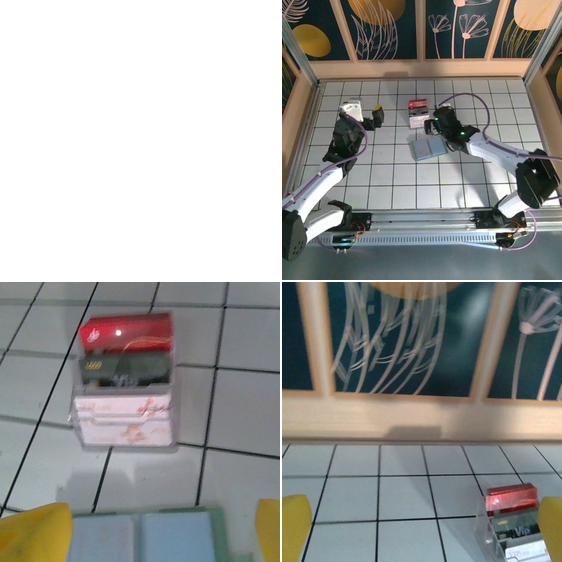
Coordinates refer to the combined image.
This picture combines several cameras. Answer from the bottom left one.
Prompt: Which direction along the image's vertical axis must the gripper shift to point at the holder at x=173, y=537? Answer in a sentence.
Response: The answer is down.

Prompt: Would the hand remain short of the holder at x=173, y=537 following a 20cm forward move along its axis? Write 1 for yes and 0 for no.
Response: 0

